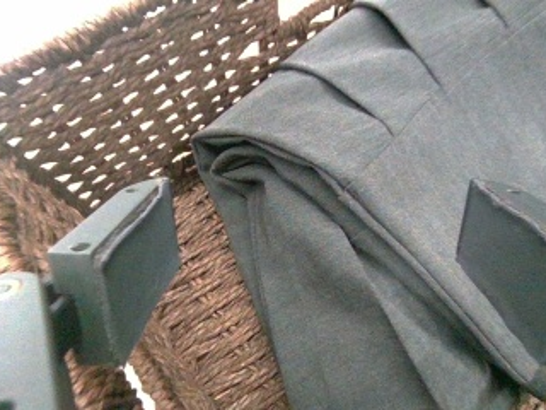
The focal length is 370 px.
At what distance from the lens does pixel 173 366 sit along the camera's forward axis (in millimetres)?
179

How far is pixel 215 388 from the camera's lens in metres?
0.201

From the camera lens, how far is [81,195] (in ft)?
0.701

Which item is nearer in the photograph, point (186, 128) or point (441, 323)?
point (441, 323)

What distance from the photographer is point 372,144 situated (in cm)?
16.7

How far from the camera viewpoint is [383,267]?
0.524 feet

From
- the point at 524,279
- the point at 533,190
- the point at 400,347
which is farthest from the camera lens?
the point at 533,190

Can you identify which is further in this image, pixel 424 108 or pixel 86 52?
pixel 424 108

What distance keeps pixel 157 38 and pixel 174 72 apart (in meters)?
0.021

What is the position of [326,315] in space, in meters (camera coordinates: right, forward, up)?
(0.024, 0.166, -0.050)

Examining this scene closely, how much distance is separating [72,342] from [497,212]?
9.5 centimetres

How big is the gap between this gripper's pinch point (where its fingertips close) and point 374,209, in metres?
0.053

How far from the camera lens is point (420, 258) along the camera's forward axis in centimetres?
15.3

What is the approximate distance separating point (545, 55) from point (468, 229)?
153 millimetres

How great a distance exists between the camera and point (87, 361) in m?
0.076

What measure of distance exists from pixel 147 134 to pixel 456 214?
16.6 cm

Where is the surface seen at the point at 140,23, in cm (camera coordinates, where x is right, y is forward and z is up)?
(-5.6, 15.9, 7.7)

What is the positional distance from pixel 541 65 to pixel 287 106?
137 mm

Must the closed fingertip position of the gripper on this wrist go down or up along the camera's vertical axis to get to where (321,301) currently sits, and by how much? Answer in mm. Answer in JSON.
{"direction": "down", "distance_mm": 42}

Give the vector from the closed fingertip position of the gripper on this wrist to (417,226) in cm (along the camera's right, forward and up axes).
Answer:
(4.6, 4.6, -0.7)

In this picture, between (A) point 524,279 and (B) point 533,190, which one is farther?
(B) point 533,190

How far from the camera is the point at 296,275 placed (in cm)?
17.7

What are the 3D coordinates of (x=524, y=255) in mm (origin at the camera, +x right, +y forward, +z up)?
(55, 77, -11)

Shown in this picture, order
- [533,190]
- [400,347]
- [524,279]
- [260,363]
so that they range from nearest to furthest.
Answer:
1. [524,279]
2. [400,347]
3. [533,190]
4. [260,363]

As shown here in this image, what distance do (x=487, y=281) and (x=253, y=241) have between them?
129 millimetres

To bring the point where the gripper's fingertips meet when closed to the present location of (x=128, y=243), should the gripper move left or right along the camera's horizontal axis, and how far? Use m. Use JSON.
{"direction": "left", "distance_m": 0.047}

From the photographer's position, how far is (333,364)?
162 mm
